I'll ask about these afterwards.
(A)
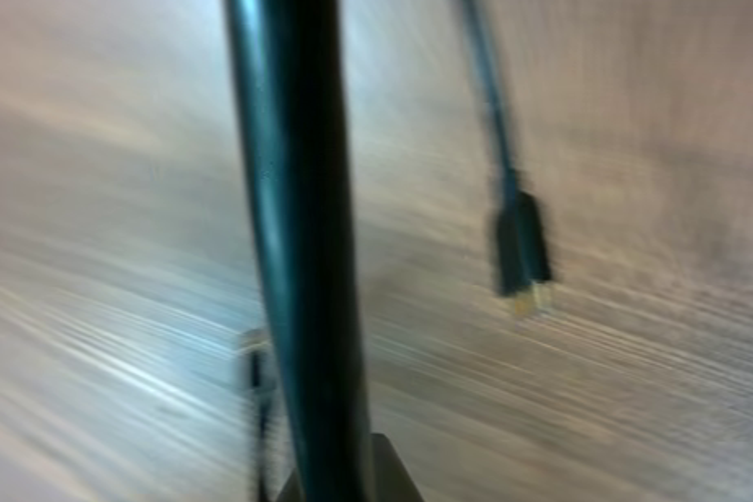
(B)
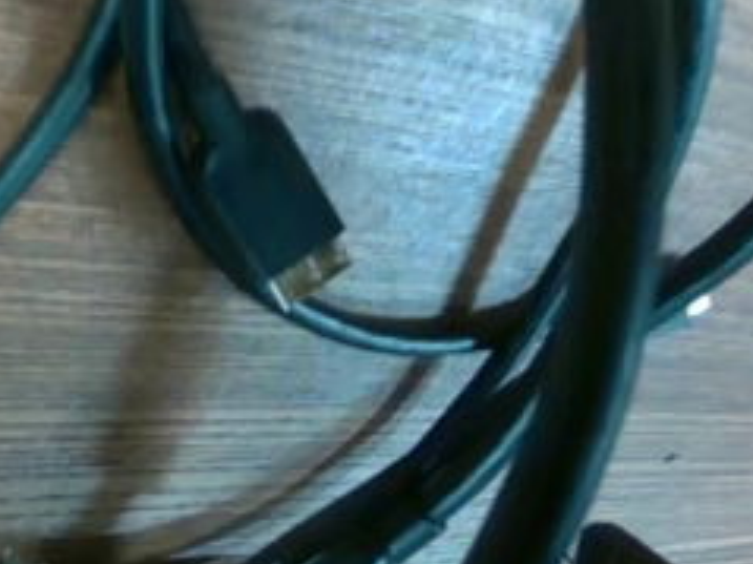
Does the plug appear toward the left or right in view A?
Right

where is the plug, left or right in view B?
Left

